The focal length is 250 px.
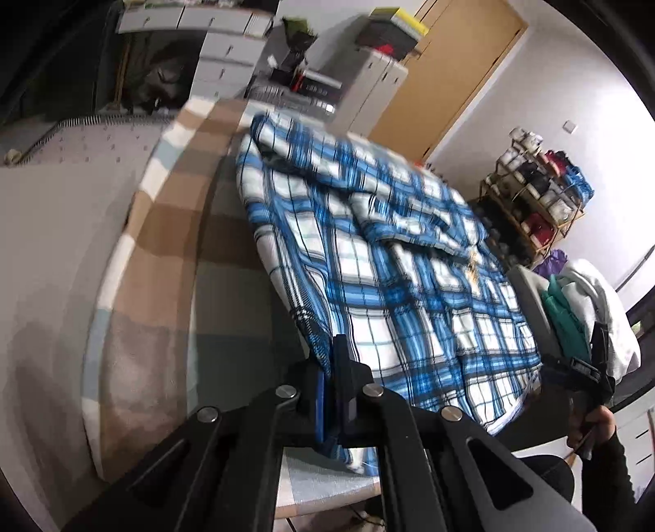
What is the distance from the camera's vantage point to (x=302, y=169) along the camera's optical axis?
28.9 cm

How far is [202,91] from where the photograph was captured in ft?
3.155

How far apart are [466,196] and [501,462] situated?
2.054 meters

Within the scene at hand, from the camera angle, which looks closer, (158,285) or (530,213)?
(158,285)

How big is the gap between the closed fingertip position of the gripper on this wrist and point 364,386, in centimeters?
4.8

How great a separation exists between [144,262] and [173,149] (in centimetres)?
16.2

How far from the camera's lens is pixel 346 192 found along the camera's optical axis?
1.016 ft

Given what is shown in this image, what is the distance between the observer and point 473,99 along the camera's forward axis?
57.79 inches

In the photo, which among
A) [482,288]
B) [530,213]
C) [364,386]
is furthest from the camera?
[530,213]

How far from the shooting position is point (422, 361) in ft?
0.663

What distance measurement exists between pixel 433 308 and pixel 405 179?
0.253m

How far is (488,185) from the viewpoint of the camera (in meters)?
1.307

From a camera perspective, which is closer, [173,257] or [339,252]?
[173,257]

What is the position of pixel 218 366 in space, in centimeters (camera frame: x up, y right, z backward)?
(-5.3, -6.6, -13.8)

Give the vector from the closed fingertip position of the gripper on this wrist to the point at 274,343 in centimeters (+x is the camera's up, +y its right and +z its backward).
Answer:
(-0.9, -3.5, -3.5)

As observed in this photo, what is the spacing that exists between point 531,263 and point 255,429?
1.576 m

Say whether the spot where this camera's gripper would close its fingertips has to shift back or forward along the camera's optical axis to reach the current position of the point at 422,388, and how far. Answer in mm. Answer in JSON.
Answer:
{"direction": "forward", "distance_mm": 59}

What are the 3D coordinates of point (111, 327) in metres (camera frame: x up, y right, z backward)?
(-0.029, -0.128, -0.108)

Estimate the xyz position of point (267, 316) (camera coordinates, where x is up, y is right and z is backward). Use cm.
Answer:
(-2.6, -4.2, -17.5)

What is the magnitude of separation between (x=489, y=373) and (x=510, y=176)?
151.4 centimetres

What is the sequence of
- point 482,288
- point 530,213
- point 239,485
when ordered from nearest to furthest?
point 239,485 < point 482,288 < point 530,213

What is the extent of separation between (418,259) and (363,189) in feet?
0.377

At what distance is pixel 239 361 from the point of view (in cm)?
14.7

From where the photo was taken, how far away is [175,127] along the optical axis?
24.4 centimetres

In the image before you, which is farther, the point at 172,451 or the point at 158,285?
the point at 158,285

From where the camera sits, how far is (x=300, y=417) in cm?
7.2

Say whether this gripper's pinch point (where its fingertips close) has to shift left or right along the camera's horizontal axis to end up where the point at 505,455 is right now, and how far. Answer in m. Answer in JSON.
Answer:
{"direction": "right", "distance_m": 0.050}
